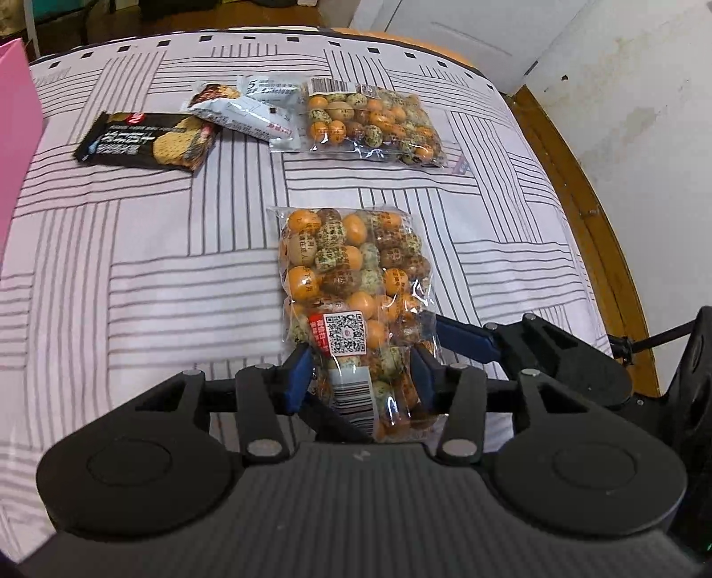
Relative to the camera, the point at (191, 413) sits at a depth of 2.6 inches.
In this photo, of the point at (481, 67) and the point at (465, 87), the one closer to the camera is the point at (465, 87).
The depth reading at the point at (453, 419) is 2.8 inches.
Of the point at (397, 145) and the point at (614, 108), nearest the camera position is the point at (397, 145).
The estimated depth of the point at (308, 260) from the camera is 6.4 inches.
